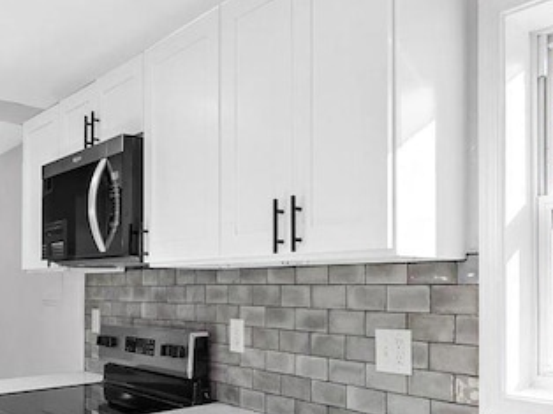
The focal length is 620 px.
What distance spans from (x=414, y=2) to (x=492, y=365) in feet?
2.86

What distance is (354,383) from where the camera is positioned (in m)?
1.80

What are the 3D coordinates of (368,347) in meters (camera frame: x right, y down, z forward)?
(0.27, 0.42, 1.77)

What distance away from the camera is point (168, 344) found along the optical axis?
2408mm

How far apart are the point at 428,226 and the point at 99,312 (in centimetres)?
220

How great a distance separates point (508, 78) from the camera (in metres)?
1.52

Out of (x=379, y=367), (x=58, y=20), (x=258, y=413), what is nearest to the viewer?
(x=379, y=367)

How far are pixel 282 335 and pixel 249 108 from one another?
0.78 meters

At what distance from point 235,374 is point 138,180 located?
79 cm

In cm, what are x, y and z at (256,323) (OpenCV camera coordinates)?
(-7, 42, 220)

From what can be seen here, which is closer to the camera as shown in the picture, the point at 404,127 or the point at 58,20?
the point at 404,127

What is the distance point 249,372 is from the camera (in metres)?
2.20

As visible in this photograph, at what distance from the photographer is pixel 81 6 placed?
2392mm

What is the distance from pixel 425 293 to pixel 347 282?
0.30 metres

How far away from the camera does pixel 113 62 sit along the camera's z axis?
2927 mm

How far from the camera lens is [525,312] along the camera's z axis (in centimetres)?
146

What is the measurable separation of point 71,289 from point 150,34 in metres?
1.56

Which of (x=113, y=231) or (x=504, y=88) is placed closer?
(x=504, y=88)

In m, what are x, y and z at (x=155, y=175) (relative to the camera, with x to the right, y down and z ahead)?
(-0.41, -0.10, 2.17)

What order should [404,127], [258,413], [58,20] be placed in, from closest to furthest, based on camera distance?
[404,127] < [258,413] < [58,20]

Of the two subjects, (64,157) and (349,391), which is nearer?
(349,391)

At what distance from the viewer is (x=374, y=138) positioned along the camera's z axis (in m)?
1.42

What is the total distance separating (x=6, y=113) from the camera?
354cm
